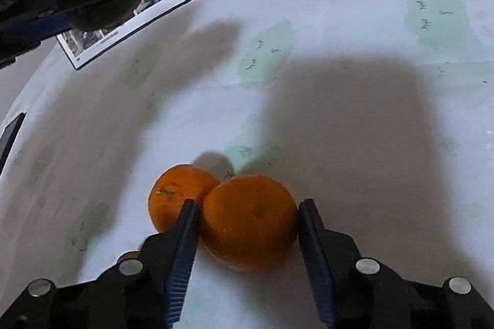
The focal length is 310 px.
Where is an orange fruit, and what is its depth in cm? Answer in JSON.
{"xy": [250, 213], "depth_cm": 11.0}
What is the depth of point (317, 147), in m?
0.151
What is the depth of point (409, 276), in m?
0.095
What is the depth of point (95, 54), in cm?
42.0
